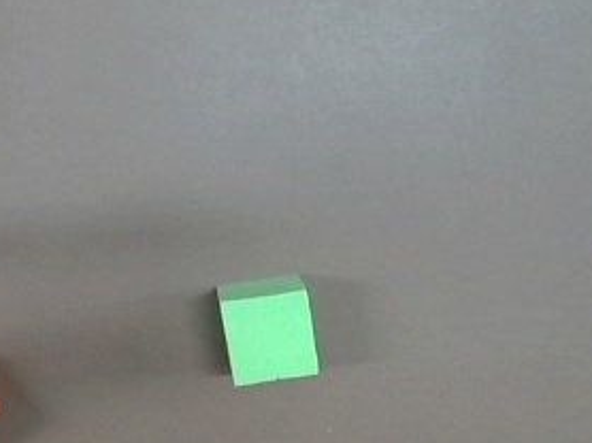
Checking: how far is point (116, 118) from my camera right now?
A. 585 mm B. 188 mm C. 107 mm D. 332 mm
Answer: A
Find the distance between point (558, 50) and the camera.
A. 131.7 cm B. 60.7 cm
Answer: B
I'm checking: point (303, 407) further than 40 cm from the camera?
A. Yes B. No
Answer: A
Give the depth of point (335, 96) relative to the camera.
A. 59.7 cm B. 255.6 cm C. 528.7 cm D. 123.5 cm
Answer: A
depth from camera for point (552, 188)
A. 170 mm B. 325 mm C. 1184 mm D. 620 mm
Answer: D
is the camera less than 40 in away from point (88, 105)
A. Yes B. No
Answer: A
